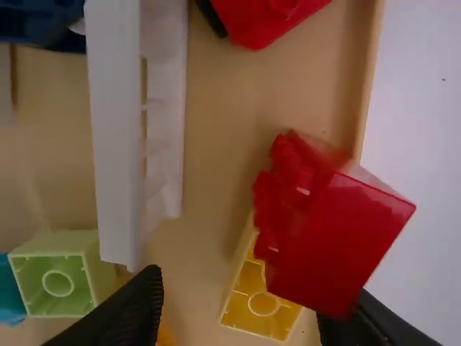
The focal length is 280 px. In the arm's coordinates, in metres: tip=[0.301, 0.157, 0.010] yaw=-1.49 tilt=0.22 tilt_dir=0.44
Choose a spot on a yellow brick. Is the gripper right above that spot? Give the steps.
Yellow brick: at (263, 307)
Going straight down, the gripper lands at: (241, 252)
Gap right in the image ≈ 0.009 m
Gap up in the image ≈ -0.026 m
Image right, in the arm's axes = (cos(yaw), sin(yaw)) = (cos(-1.49), sin(-1.49)) = (0.081, -0.997)
Image up, in the arm's axes = (-sin(yaw), cos(yaw)) = (0.997, 0.081)
Move = gap right · image right + gap up · image up = 0.009 · (0.081, -0.997) + (-0.026) · (0.997, 0.081) = (-0.025, -0.011) m
Target = tip + move = (0.301, 0.157) + (-0.025, -0.011) = (0.276, 0.146) m
Length of the move = √((-0.025)² + (-0.011)²) = 0.027 m
Lined up (within 0.02 m)? 0.027 ≥ 0.02, so no
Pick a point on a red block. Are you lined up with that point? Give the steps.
Red block: at (338, 241)
Going straight down, the gripper lands at: (241, 252)
Gap right in the image ≈ 0.023 m
Gap up in the image ≈ 0.029 m
Image right, in the arm's axes = (cos(yaw), sin(yaw)) = (cos(-1.49), sin(-1.49)) = (0.081, -0.997)
Image up, in the arm's axes = (-sin(yaw), cos(yaw)) = (0.997, 0.081)
Move = gap right · image right + gap up · image up = 0.023 · (0.081, -0.997) + 0.029 · (0.997, 0.081) = (0.031, -0.021) m
Target = tip + move = (0.301, 0.157) + (0.031, -0.021) = (0.332, 0.136) m
Length of the move = √(0.031² + (-0.021)²) = 0.037 m
Lined up (within 0.02 m)? 0.037 ≥ 0.02, so no
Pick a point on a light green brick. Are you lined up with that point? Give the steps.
Light green brick: at (62, 273)
Going straight down, the gripper lands at: (241, 252)
Gap right in the image ≈ -0.075 m
Gap up in the image ≈ -0.011 m
Image right, in the arm's axes = (cos(yaw), sin(yaw)) = (cos(-1.49), sin(-1.49)) = (0.081, -0.997)
Image up, in the arm's axes = (-sin(yaw), cos(yaw)) = (0.997, 0.081)
Move = gap right · image right + gap up · image up = -0.075 · (0.081, -0.997) + (-0.011) · (0.997, 0.081) = (-0.017, 0.074) m
Target = tip + move = (0.301, 0.157) + (-0.017, 0.074) = (0.284, 0.231) m
Length of the move = √((-0.017)² + 0.074²) = 0.076 m
Lined up (within 0.02 m)? 0.076 ≥ 0.02, so no
